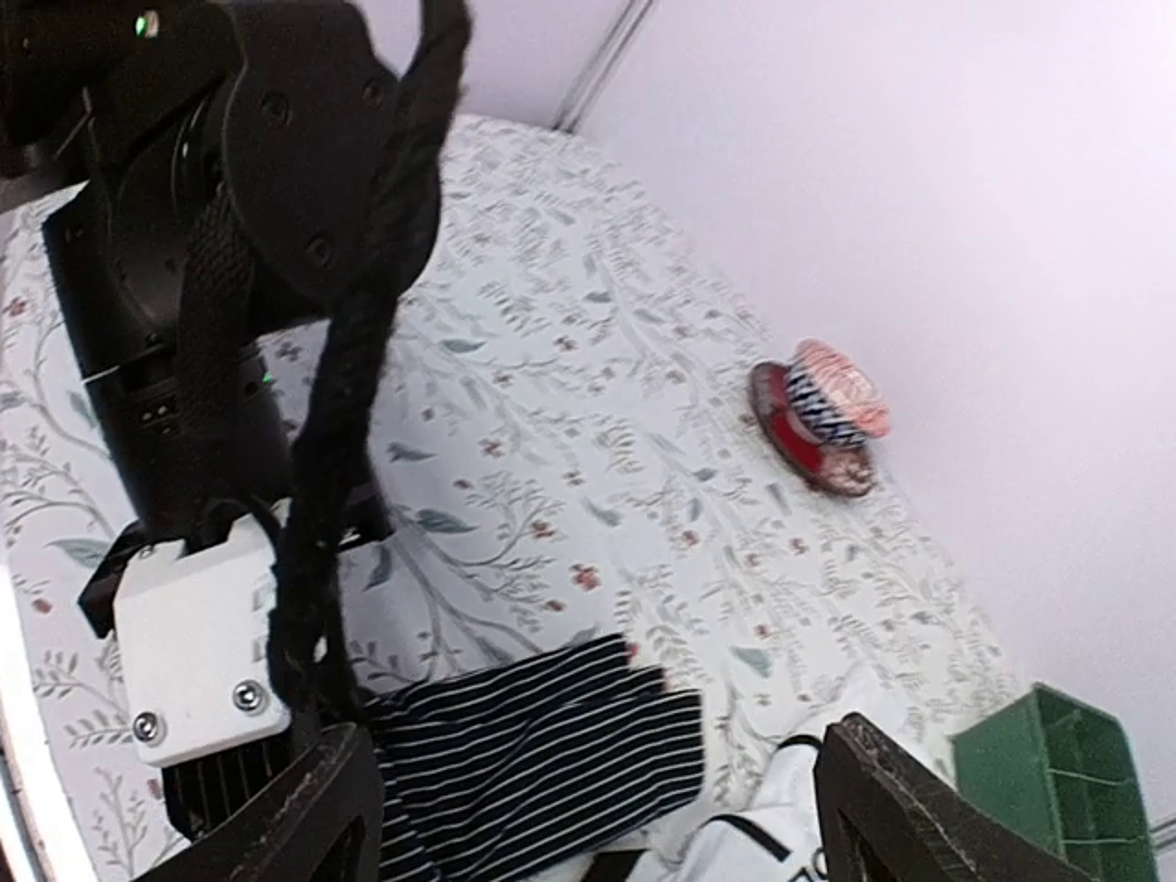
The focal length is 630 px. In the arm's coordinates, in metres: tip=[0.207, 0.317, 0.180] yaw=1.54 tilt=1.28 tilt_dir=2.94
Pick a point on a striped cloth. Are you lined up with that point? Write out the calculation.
Striped cloth: pixel (528, 763)
Spot straight below the gripper: (397, 847)
Error right in the image ≈ 0.054 m
Error up in the image ≈ 0.046 m
Image right, in the arm's axes = (cos(yaw), sin(yaw)) = (cos(1.54), sin(1.54)) = (0.031, 1.000)
Image up, in the arm's axes = (-sin(yaw), cos(yaw)) = (-1.000, 0.031)
Move = error right × image right + error up × image up = 0.054 × (0.031, 1.000) + 0.046 × (-1.000, 0.031) = (-0.044, 0.055) m
Target = tip + move = (0.207, 0.317) + (-0.044, 0.055) = (0.163, 0.372) m
Distance to move = √((-0.044)² + 0.055²) = 0.070 m
Lined up (within 0.02 m)? 0.070 ≥ 0.02, so no
